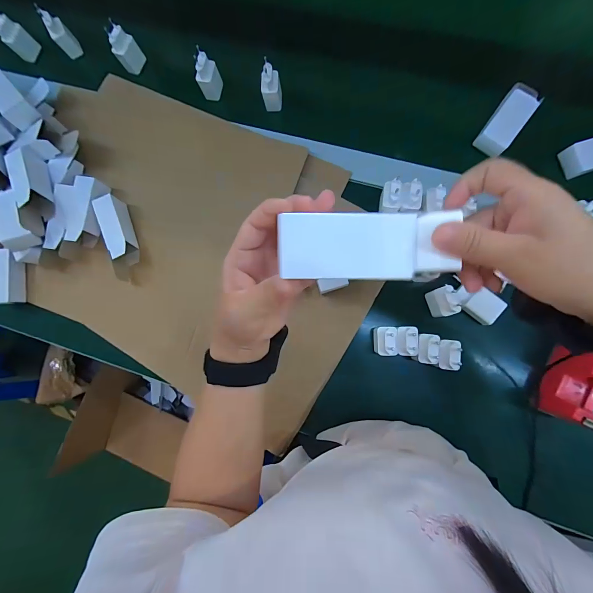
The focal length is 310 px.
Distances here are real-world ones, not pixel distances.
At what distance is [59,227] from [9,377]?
1.32 meters

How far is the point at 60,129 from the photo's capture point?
20.56 inches

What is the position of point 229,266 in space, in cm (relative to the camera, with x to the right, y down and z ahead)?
(-5.1, -2.3, 23.5)

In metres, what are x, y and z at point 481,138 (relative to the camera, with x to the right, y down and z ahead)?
(0.288, -0.245, 0.486)

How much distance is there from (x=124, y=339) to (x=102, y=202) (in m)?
0.24

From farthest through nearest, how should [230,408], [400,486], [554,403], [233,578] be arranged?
[554,403] → [230,408] → [400,486] → [233,578]

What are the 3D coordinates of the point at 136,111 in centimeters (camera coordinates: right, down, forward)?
(-29.7, -34.4, 57.9)

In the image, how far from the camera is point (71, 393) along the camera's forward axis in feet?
3.34

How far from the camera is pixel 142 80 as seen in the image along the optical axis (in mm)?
594

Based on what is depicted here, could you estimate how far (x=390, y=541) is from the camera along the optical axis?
175 millimetres

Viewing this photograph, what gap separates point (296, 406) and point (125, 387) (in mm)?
684

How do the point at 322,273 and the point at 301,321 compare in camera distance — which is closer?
the point at 322,273

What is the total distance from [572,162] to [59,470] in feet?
3.91

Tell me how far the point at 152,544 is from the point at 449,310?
396 millimetres

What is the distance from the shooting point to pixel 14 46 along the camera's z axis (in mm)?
568

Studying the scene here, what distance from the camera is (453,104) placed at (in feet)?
1.66

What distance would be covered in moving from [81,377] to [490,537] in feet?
3.90

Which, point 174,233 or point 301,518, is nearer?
point 301,518

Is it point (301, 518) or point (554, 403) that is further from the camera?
point (554, 403)

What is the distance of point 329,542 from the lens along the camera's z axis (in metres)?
0.17

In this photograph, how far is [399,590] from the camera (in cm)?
15.3

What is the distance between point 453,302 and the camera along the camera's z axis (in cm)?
41.2

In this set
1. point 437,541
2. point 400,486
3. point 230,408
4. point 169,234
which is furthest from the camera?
point 169,234
